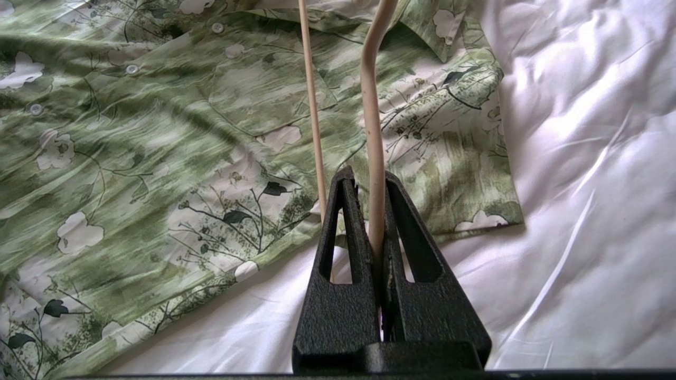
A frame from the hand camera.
- Which one is less deep in the scene, point (156, 18) or point (257, 301)?
- point (257, 301)
- What's the spatial distance between point (604, 60) and point (137, 141)? (in centimetres)
- approx. 49.0 cm
- camera to point (137, 141) distance pls
(in centimetres)
- approx. 34.3 cm
- How far is point (257, 301) away from point (315, 30)? (in centimetres)
- approx. 28.9 cm
